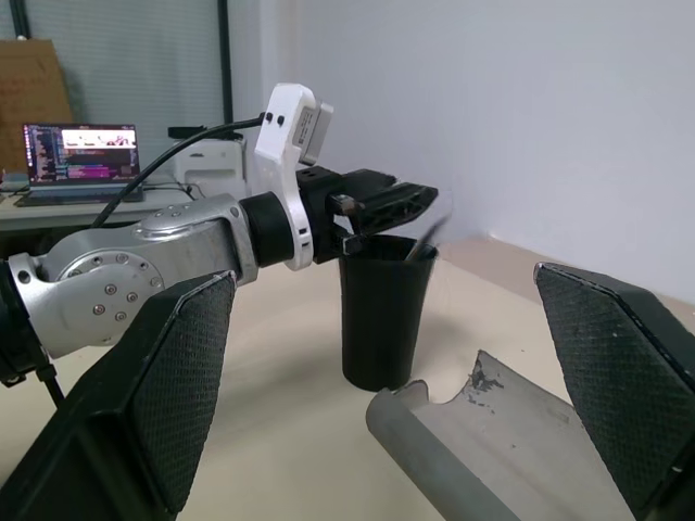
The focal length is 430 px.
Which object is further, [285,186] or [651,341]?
[285,186]

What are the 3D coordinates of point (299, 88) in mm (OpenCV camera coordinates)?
(-25, -99, 248)

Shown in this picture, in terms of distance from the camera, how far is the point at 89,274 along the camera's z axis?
0.214m

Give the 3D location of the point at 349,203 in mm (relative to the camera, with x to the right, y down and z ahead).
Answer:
(5, -36, 274)

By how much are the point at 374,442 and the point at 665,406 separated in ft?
0.853

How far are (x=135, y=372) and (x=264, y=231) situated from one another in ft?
0.690

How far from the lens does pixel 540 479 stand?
0.263 meters

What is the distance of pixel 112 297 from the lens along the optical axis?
0.221 metres

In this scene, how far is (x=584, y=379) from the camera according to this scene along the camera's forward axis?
0.264 feet

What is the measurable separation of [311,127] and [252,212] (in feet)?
0.208

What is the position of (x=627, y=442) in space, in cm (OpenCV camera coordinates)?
(4.7, 3.0, 6.9)

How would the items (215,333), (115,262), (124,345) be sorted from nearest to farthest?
(124,345) → (215,333) → (115,262)

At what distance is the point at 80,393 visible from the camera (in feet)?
0.189

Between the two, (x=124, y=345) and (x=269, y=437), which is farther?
(x=269, y=437)

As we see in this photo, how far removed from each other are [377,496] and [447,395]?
0.115m

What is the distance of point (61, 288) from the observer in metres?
0.209

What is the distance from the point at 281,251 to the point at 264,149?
2.55 inches

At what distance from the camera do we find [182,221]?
0.246 m

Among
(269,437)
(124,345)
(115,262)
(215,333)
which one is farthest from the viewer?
(269,437)

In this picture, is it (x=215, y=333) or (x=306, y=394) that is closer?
(x=215, y=333)

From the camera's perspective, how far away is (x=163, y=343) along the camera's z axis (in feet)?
0.216

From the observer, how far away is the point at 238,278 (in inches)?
10.55

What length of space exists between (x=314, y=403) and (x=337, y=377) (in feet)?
0.139
